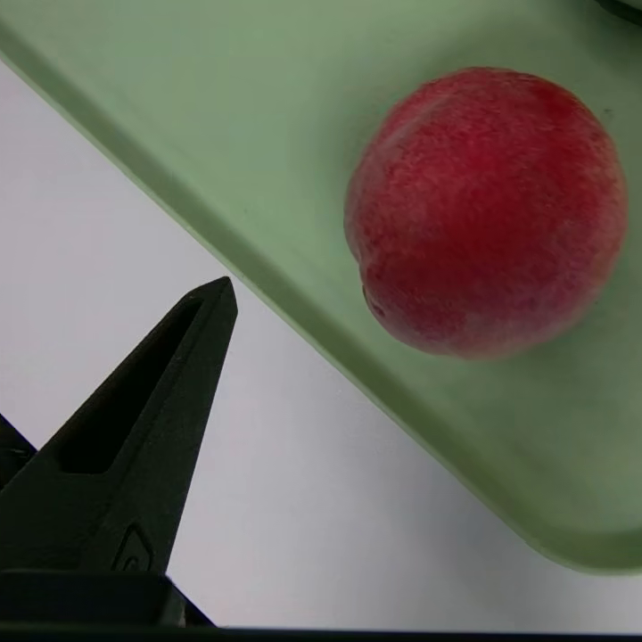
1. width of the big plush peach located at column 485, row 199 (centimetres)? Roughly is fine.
6
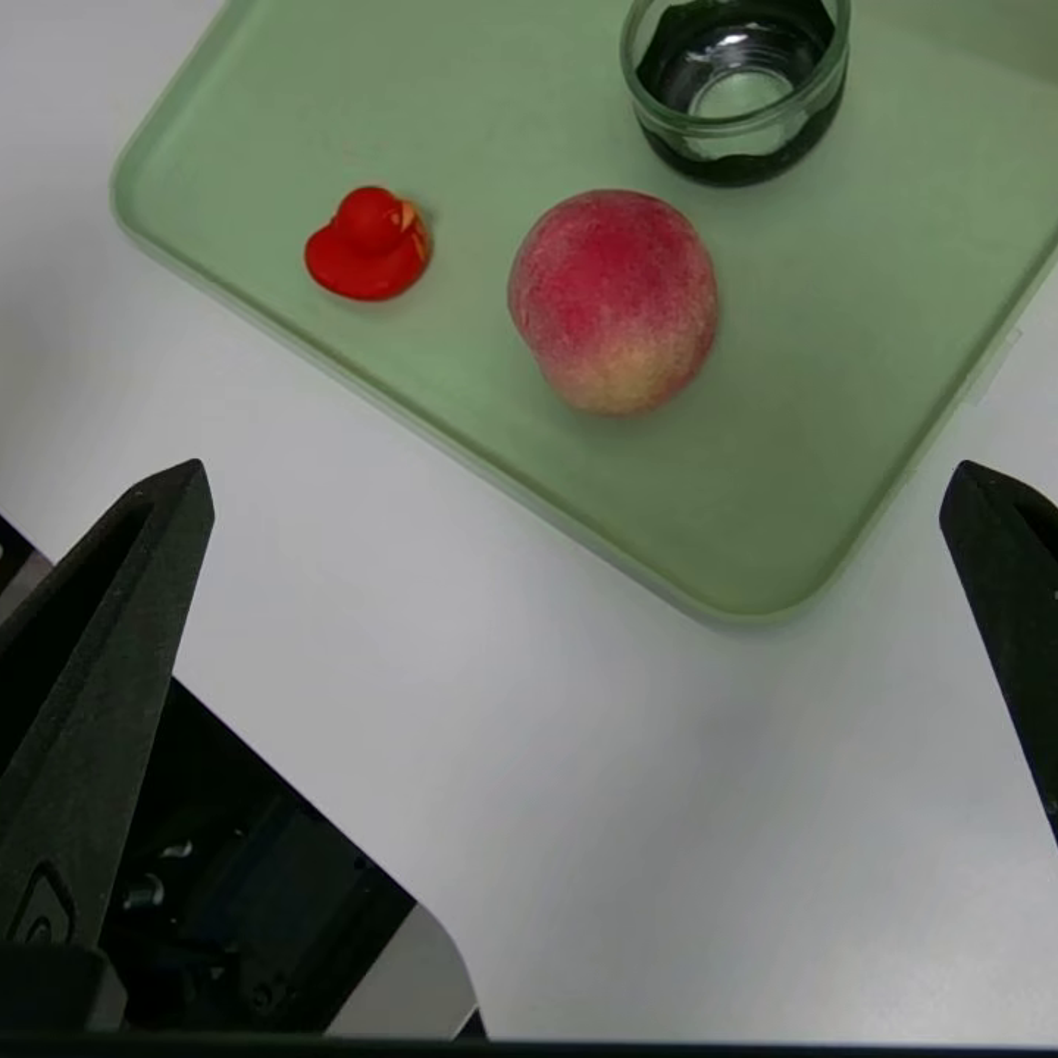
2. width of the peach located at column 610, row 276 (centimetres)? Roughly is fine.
7
